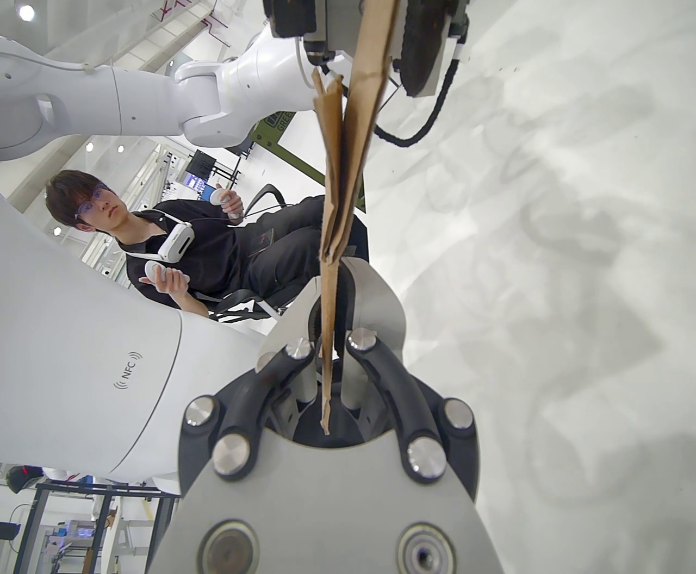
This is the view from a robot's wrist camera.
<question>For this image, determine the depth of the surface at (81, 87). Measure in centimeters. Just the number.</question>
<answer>30.6</answer>
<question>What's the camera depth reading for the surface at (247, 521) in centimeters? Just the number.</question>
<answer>4.8</answer>
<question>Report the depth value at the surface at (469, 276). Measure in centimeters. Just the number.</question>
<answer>24.2</answer>
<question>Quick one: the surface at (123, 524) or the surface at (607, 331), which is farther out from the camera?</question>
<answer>surface at (123, 524)</answer>
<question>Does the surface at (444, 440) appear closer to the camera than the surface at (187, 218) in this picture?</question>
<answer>yes</answer>
